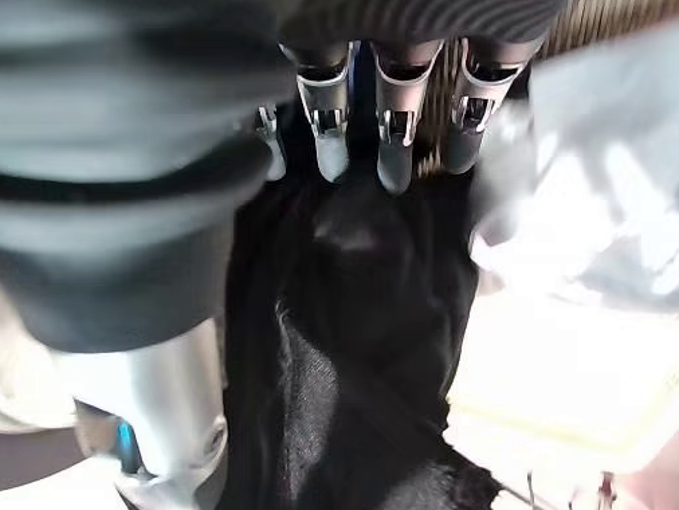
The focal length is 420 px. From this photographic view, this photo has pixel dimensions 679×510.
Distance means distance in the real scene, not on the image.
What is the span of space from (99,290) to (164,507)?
0.185 feet

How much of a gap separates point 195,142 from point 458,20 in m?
0.050

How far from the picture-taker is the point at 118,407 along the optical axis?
76 millimetres

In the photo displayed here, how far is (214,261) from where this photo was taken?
7.0 centimetres

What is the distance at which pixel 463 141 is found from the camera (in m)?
0.149

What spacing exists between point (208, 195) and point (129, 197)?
0.010 meters

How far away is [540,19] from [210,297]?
0.076 metres

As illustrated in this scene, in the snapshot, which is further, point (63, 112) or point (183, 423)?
point (183, 423)

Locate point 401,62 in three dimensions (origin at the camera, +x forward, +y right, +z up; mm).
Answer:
(121, 17, 53)

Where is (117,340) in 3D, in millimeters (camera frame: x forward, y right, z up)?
(68, -36, -14)

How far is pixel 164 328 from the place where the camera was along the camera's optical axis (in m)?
0.070

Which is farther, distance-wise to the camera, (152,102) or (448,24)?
(448,24)

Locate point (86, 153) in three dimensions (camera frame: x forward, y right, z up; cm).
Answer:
(5.2, -3.0, 1.2)

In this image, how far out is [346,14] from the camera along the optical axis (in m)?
0.071

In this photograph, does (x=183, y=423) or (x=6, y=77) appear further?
(x=183, y=423)

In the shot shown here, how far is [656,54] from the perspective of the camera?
0.180 metres

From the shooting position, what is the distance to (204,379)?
0.081 m

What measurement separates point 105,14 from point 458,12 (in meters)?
0.055

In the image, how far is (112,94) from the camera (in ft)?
0.157

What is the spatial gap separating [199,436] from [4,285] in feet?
0.147

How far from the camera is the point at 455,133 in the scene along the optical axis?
0.148m
